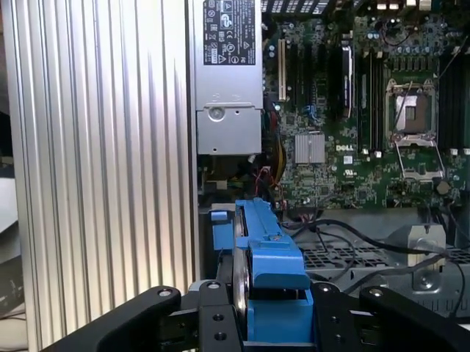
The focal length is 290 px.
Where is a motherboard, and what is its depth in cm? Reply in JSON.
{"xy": [368, 97], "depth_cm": 42.7}
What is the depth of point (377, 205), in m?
0.44
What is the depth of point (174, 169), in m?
0.46
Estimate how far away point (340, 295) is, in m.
0.09
